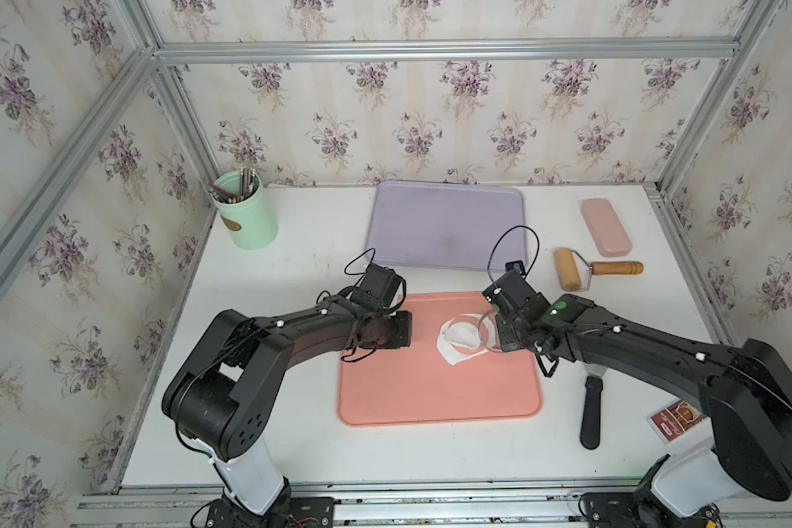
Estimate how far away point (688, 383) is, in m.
0.48
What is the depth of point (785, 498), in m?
0.44
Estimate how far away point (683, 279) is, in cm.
105.8
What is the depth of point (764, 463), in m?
0.44
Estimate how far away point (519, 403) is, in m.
0.87
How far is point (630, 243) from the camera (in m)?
1.10
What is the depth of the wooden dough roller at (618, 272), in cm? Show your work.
Real span ≈ 11.3 cm
Endpoints: (592, 273), (643, 272)
Span in the image = √((643 - 592)² + (273 - 272)²) = 51 px
Focal length ≈ 470 px
Depth = focal length × real span / span in the image = 470 × 11.3 / 51 = 104.1 cm
